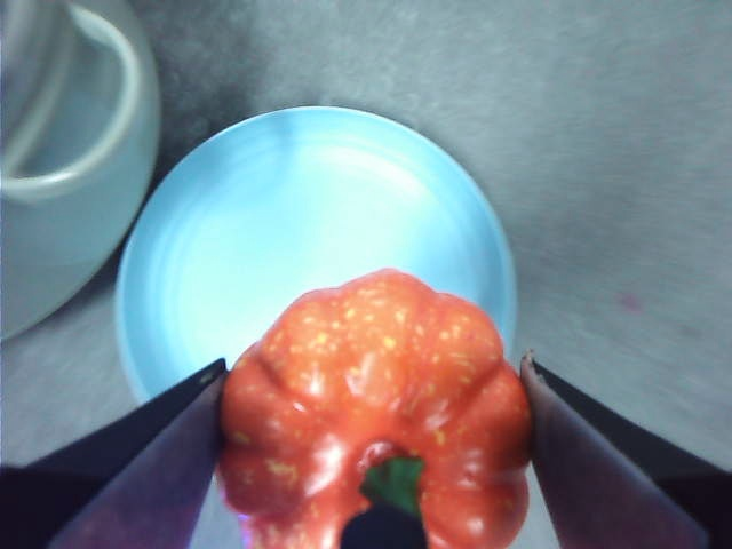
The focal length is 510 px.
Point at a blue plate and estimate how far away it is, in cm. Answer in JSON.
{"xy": [299, 200], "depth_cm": 29.5}
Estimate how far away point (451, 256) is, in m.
0.29
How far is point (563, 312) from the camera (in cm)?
29.1
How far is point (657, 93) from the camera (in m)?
0.32
